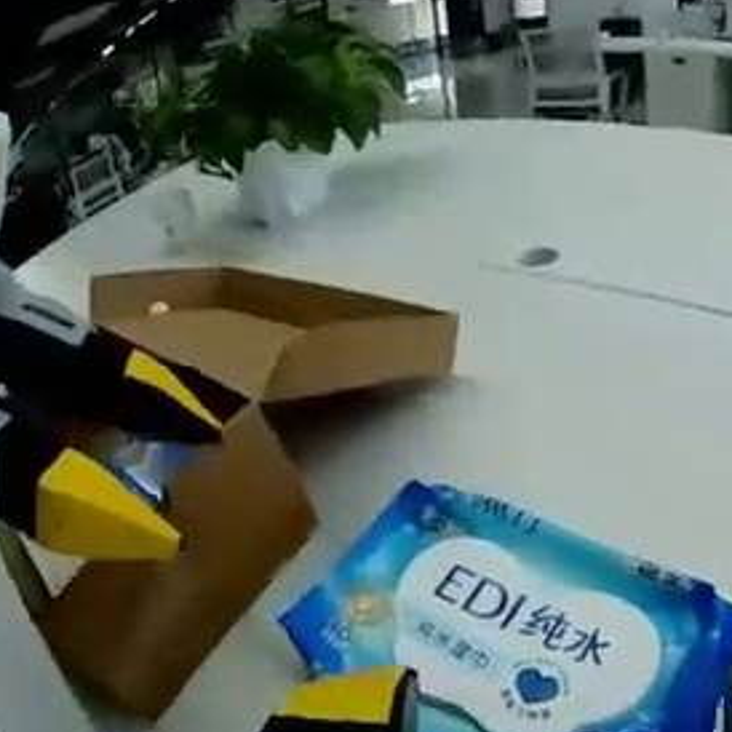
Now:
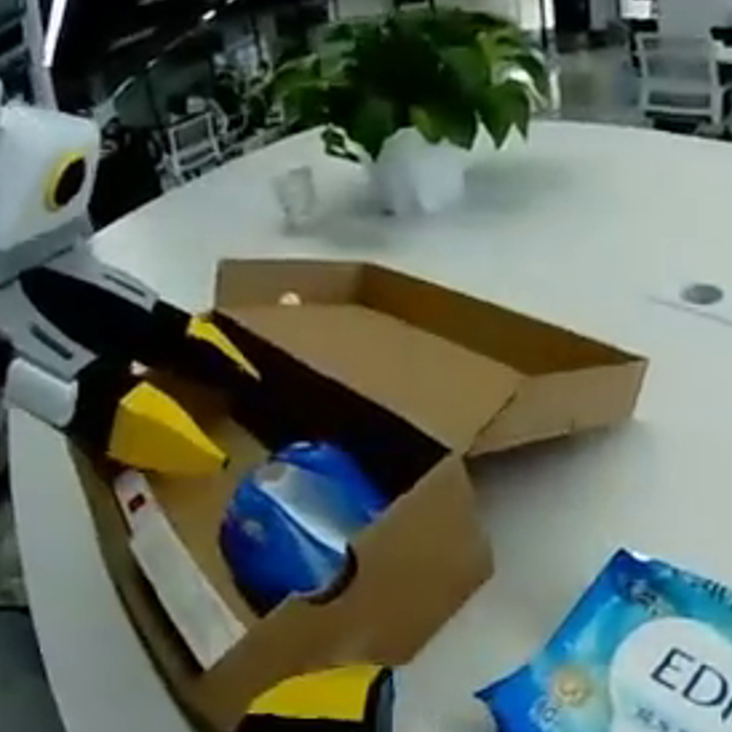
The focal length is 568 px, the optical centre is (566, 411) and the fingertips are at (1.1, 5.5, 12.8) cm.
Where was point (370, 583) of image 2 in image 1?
[187, 524]
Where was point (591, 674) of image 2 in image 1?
[384, 594]
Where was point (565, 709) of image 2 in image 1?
[358, 628]
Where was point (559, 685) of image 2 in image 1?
[353, 606]
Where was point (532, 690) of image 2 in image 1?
[325, 611]
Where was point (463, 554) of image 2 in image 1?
[275, 499]
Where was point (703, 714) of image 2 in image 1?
[483, 625]
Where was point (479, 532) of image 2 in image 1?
[293, 481]
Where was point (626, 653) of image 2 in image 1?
[413, 573]
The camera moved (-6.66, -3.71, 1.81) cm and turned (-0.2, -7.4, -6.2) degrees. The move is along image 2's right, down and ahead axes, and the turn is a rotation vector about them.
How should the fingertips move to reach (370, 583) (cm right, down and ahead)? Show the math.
Match in image 1: (187, 524)
Lens distortion: significant, but it mostly cancels in the depth
With the camera's turn undone = (187, 524) rotated by (0.2, 7.4, 6.2) degrees = (276, 479)
Parallax in y = 479 - 583 = -104 px
Pixels from centre = 479 - 411 = 68 px
Depth = (focal length · move down - pixels from centre · move ahead) / parallax = (568 · (-3.71) - 68 · 1.81) / (-104) = (-2107.28 - 123.08) / (-104) = -2230.36 / (-104) = 21.4 cm
Right of the camera ≈ -8.0 cm
Down from the camera ≈ 7.0 cm
From the fingertips = (right, down, depth) - fingertips = (-8.0, 7.0, 21.4) - (1.1, 5.5, 12.8) = (-9.1, 1.5, 8.6) cm
Is that point where the fingertips would close? no
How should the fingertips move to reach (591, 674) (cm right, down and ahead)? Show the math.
Match in image 1: (384, 594)
Lens distortion: too large to triangulate
Depth by eye ≈ 20.9 cm
Right of the camera ≈ 1.0 cm
Down from the camera ≈ 10.5 cm
From the fingertips = (right, down, depth) - fingertips = (1.0, 10.5, 20.9) - (1.1, 5.5, 12.8) = (-0.1, 5.0, 8.1) cm
Is that point where the fingertips would close? no
